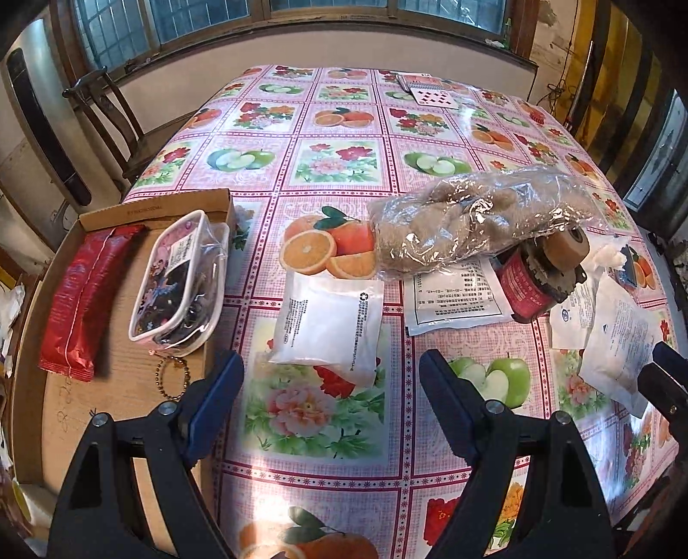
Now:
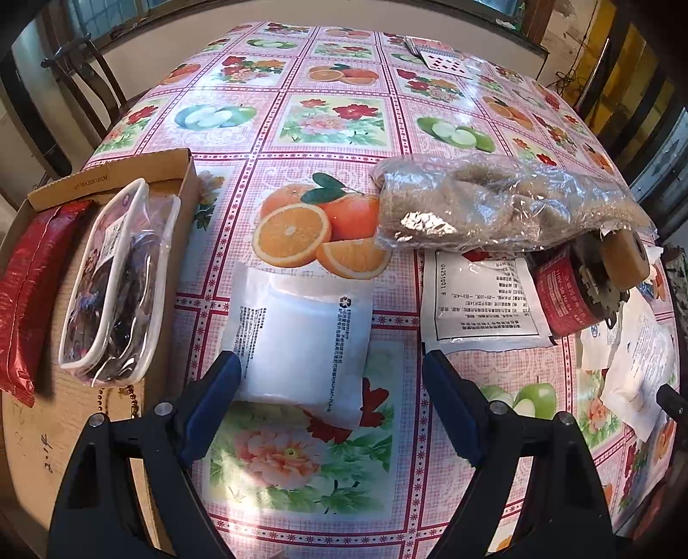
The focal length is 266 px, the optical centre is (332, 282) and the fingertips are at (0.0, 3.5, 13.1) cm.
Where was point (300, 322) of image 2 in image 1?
[332, 310]
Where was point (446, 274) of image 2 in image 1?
[421, 277]
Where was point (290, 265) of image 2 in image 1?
[307, 273]
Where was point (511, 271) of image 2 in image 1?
[475, 269]
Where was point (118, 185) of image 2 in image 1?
[168, 214]
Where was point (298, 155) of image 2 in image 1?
[310, 193]
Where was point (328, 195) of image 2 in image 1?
[334, 222]
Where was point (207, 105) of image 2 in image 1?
[233, 149]
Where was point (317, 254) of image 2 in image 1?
[326, 265]
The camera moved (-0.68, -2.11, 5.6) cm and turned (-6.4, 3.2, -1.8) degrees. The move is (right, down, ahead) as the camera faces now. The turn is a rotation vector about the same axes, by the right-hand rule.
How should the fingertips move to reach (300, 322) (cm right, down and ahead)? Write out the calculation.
Match in image 1: (332, 310)
Lens distortion: small
With the camera's turn undone = (332, 310) rotated by (6.4, -3.2, 1.8) degrees = (317, 280)
Disparity in y = 280 − 322 = -42 px
Pixels from centre = 280 − 282 = -2 px
Depth = (focal length × move down − pixels from centre × move ahead) ÷ disparity = (266 × (-2.11) − (-2) × 5.6) ÷ (-42) = (-561.26 − (-11.2)) ÷ (-42) = -550.06 ÷ (-42) = 13.1 cm
Right of the camera = (x − centre x) × depth ÷ focal length = (300 − 332) × 13.1 ÷ 266 = -1.6 cm
Down from the camera = (y − centre y) × depth ÷ focal length = (322 − 282) × 13.1 ÷ 266 = 2.0 cm
Offset = (right, down, depth) − fingertips = (-1.6, 2.0, 13.1) − (0.0, 3.5, 13.1) = (-1.6, -1.5, 0.0) cm
Between the fingers? maybe
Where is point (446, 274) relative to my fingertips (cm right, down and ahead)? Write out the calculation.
Match in image 1: (421, 277)
Lens distortion: too large to triangulate
Depth ≈ 14.2 cm
Right of the camera ≈ 6.5 cm
Down from the camera ≈ -0.4 cm
Offset = (right, down, depth) − fingertips = (6.5, -0.4, 14.2) − (0.0, 3.5, 13.1) = (6.5, -3.9, 1.1) cm
Between the fingers? no
